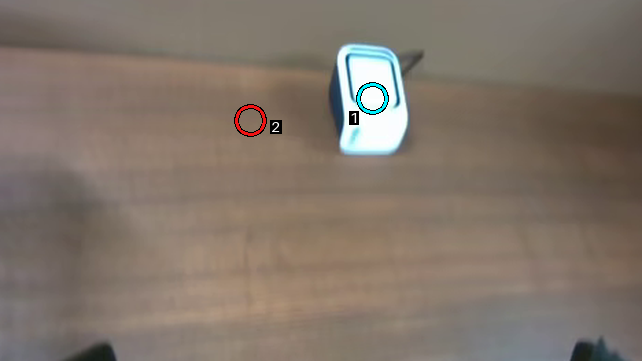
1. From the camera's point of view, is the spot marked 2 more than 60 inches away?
No.
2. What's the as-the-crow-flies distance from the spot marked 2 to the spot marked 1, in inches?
6.5
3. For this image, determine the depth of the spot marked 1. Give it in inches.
23.0
